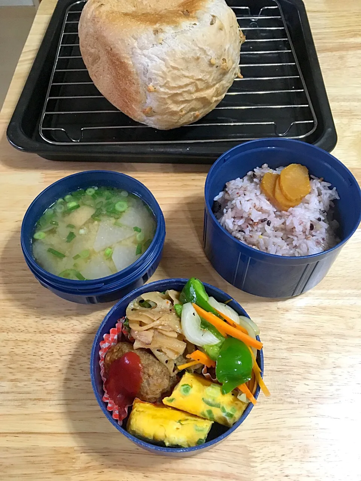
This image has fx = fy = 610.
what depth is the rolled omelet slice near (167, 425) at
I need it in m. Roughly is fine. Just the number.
0.38
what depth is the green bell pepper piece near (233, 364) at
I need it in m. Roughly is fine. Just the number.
0.39
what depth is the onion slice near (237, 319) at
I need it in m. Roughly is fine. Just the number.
0.42
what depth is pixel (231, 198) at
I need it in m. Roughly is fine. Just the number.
0.48
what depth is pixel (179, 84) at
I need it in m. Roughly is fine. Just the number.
0.50
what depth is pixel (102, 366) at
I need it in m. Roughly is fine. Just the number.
0.42
